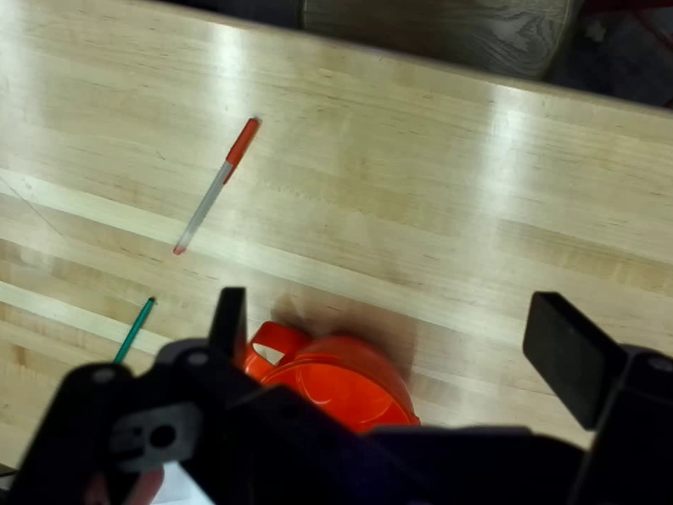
Which is further off, pixel (655, 45) or the red pen at (214, 190)?
Answer: pixel (655, 45)
Depth of the green pen at (134, 330) from the viewer (cm)? Number only.
Answer: 52.3
Is the distance from the camera to pixel (15, 210) greater than the distance to pixel (646, 44)? Return a boolean.
Answer: false
When you look at this photo, can you tell me which of the two, pixel (91, 191) or pixel (601, 270), is positioned farther away from the camera that took it?
Answer: pixel (91, 191)
Taking 26 centimeters as the threshold, is pixel (359, 108) beyond it from the camera? Return a boolean.
Answer: true
For this image, determine the depth of pixel (631, 191). Measure in cm. Number only.
Answer: 38.9
The green pen at (134, 330) to the red pen at (214, 190), how far (cm)? Number only.
Answer: 18.6
